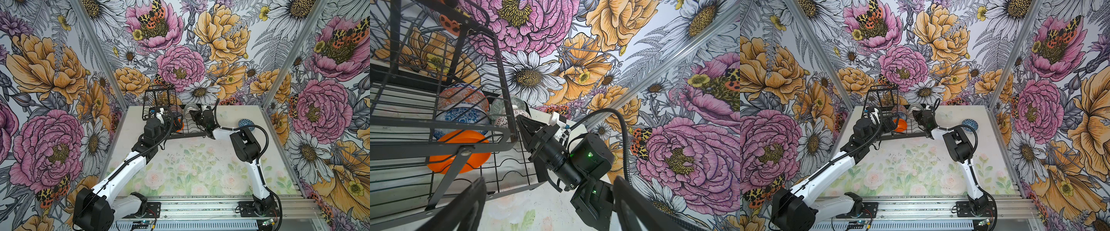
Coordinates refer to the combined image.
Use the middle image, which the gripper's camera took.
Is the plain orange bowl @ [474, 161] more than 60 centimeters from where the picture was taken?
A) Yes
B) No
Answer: B
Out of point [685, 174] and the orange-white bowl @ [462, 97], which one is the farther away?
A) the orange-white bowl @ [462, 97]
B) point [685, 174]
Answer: B
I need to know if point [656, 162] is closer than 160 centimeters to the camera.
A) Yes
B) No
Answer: A
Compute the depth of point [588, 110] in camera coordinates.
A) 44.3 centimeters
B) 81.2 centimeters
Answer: B
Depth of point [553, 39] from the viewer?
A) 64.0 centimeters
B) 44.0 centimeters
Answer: B
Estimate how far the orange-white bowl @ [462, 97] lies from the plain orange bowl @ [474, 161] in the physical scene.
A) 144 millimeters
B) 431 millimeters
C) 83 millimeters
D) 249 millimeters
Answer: A
